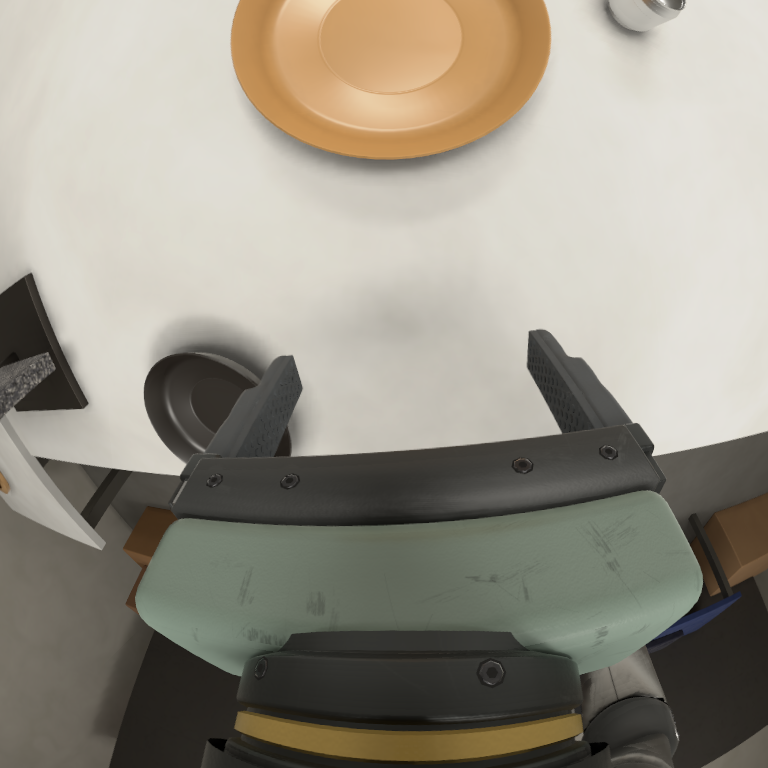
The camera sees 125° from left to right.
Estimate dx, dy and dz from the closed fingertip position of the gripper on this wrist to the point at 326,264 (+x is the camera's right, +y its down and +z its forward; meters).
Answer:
(-0.070, -0.108, 0.170)

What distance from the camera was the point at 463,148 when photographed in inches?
10.26

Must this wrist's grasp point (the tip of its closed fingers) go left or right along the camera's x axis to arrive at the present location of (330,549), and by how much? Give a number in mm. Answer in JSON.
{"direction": "left", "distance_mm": 22}

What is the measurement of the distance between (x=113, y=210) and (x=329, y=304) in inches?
12.00

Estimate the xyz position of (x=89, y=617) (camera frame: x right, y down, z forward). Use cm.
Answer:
(-236.3, 187.3, 164.8)

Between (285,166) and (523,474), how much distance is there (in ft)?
1.093

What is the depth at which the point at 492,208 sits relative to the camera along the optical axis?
0.948 feet

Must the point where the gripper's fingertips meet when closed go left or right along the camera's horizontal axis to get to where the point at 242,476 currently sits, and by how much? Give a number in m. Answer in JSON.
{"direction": "left", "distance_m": 0.047}

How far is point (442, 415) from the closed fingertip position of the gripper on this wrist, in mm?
273

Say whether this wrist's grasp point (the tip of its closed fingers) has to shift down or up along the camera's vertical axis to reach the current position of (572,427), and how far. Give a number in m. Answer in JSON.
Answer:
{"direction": "down", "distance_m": 0.026}

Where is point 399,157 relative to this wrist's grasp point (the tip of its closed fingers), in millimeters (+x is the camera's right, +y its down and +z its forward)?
(-1, -162, 67)

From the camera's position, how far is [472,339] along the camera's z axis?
366 millimetres

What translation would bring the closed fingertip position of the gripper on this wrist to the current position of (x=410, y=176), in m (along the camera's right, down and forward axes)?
(0.011, -0.177, 0.117)

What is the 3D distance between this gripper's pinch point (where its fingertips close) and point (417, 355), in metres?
0.221

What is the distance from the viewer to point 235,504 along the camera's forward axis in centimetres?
7.0

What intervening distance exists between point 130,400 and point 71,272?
0.737 feet

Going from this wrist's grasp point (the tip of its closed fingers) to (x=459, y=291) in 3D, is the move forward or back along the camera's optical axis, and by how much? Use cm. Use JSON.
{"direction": "forward", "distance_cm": 17.5}

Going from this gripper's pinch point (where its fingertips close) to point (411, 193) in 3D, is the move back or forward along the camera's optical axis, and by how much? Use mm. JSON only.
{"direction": "forward", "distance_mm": 126}

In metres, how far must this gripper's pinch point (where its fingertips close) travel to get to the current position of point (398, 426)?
0.284

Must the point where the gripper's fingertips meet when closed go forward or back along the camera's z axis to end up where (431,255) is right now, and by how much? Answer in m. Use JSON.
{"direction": "forward", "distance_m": 0.158}
